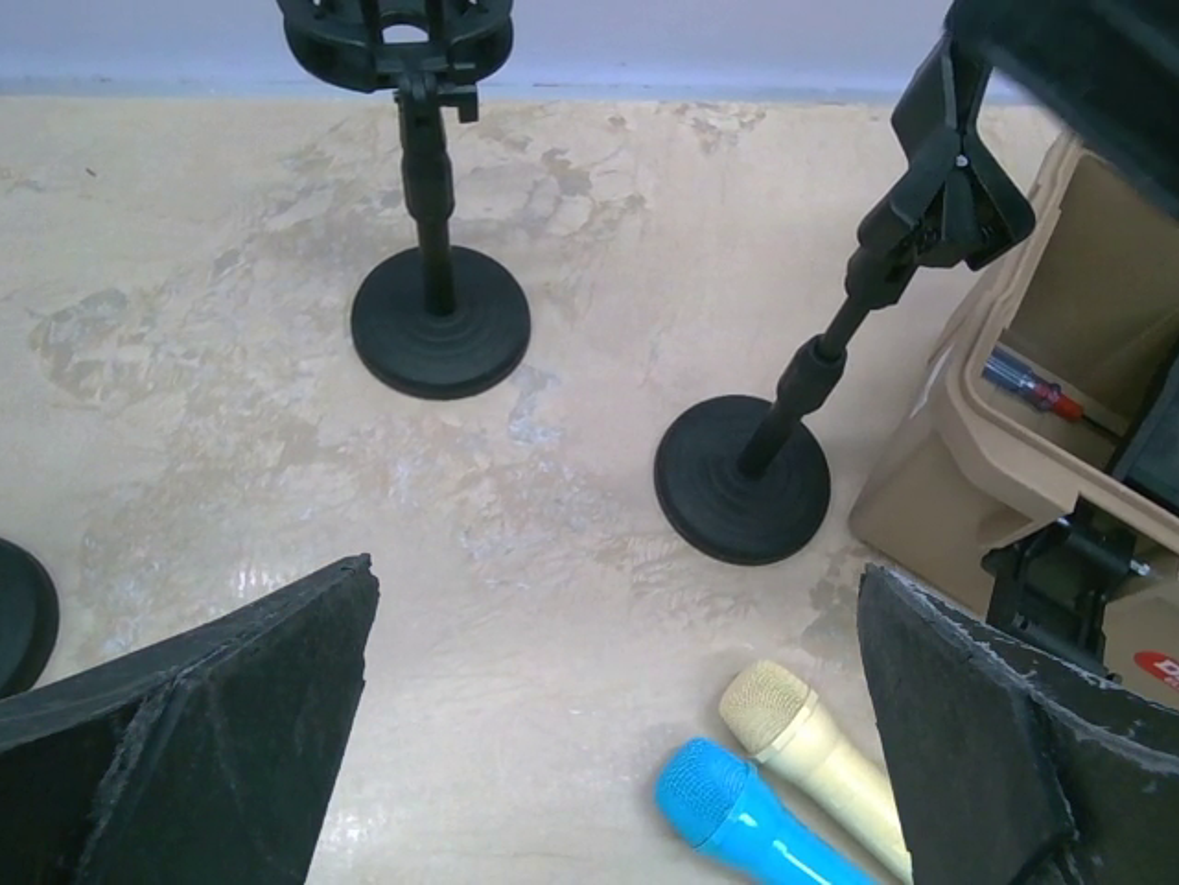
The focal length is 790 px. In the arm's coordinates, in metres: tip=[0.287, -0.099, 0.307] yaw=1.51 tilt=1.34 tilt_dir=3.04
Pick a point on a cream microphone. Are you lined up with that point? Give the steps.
Cream microphone: at (807, 740)
Going straight down, the gripper lands at: (552, 767)
Offset right in the image ≈ 0.123 m
Offset up in the image ≈ 0.009 m
Image right, in the arm's axes = (cos(yaw), sin(yaw)) = (cos(1.51), sin(1.51)) = (0.061, 0.998)
Image up, in the arm's axes = (-sin(yaw), cos(yaw)) = (-0.998, 0.061)
Move = offset right · image right + offset up · image up = 0.123 · (0.061, 0.998) + 0.009 · (-0.998, 0.061) = (-0.001, 0.123) m
Target = tip + move = (0.287, -0.099) + (-0.001, 0.123) = (0.286, 0.024) m
Distance to move = √((-0.001)² + 0.123²) = 0.123 m
Lined up (within 0.02 m)? 0.123 ≥ 0.02, so no
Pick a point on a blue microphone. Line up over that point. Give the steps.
Blue microphone: at (741, 819)
Going straight down, the gripper lands at: (552, 767)
Offset right in the image ≈ 0.088 m
Offset up in the image ≈ -0.027 m
Image right, in the arm's axes = (cos(yaw), sin(yaw)) = (cos(1.51), sin(1.51)) = (0.061, 0.998)
Image up, in the arm's axes = (-sin(yaw), cos(yaw)) = (-0.998, 0.061)
Move = offset right · image right + offset up · image up = 0.088 · (0.061, 0.998) + (-0.027) · (-0.998, 0.061) = (0.032, 0.086) m
Target = tip + move = (0.287, -0.099) + (0.032, 0.086) = (0.319, -0.013) m
Distance to move = √(0.032² + 0.086²) = 0.092 m
Lined up to begin with (within 0.02 m)? 0.092 ≥ 0.02, so no
